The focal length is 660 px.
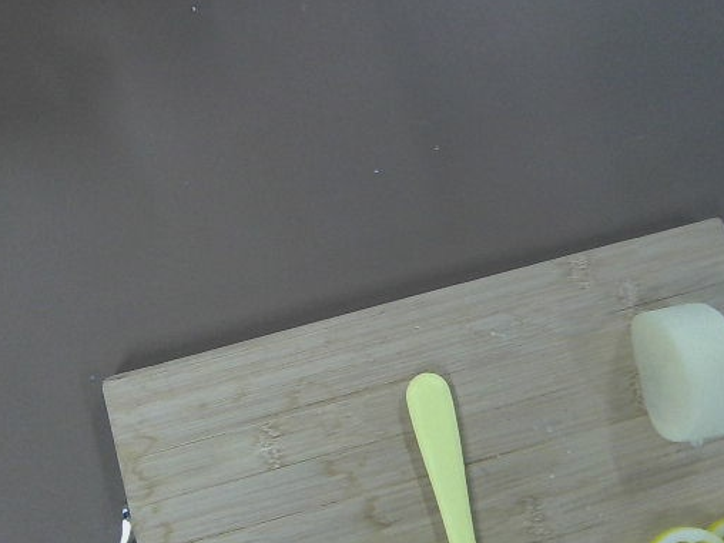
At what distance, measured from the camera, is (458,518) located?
324 mm

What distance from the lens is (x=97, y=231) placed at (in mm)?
338

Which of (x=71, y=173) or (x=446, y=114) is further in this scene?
(x=446, y=114)

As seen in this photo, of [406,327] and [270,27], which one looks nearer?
[406,327]

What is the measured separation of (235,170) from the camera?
1.143 ft

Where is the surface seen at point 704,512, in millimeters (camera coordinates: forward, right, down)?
(341, 170, 120)

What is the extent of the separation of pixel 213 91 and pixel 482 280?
174 millimetres

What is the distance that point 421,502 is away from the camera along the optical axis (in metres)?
0.327

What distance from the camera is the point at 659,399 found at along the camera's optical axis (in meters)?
0.327

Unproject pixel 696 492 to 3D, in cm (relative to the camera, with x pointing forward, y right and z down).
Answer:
(34.1, 16.6, 11.0)

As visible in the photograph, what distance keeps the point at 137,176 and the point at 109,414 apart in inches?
4.81

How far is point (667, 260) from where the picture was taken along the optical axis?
352mm

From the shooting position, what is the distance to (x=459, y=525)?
32.4 centimetres

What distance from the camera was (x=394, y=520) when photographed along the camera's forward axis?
1.064 ft

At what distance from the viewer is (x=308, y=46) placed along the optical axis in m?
0.359

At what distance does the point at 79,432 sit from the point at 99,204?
11.6 cm

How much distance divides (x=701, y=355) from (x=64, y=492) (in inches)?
12.11

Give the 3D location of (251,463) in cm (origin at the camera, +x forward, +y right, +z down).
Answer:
(32.0, -5.3, 9.3)

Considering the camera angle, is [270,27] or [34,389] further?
[270,27]

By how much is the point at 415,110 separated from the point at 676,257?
15.7cm

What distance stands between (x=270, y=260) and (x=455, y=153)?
11.6cm
